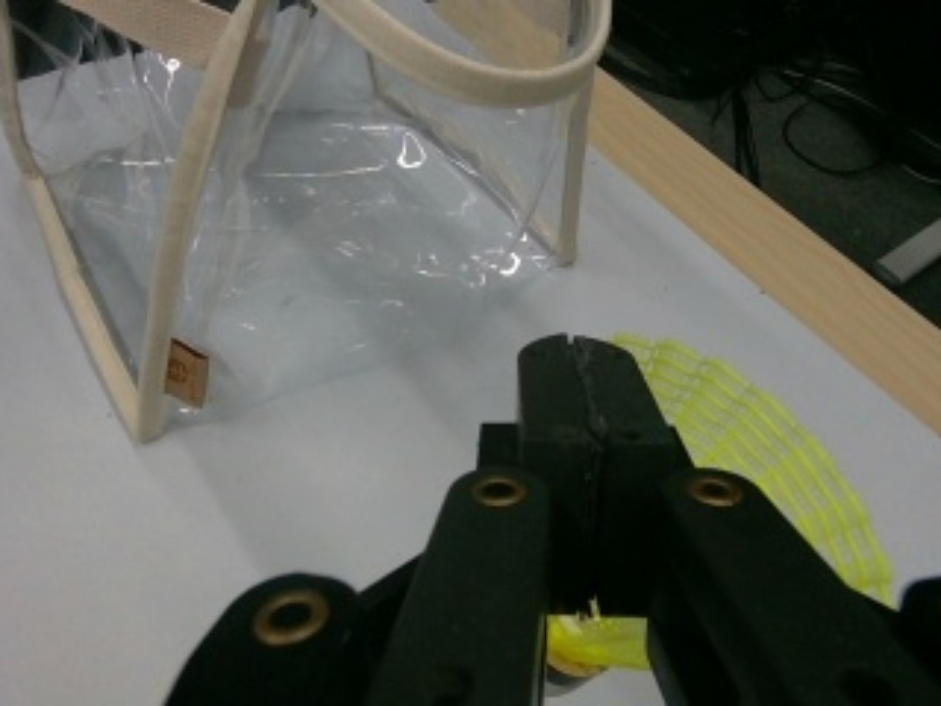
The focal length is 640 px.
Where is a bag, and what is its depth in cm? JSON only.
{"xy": [298, 160], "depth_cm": 40.0}
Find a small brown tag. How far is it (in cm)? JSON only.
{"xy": [186, 360], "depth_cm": 26.6}
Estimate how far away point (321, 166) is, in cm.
40.0
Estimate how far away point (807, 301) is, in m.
0.408
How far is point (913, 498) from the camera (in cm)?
31.2
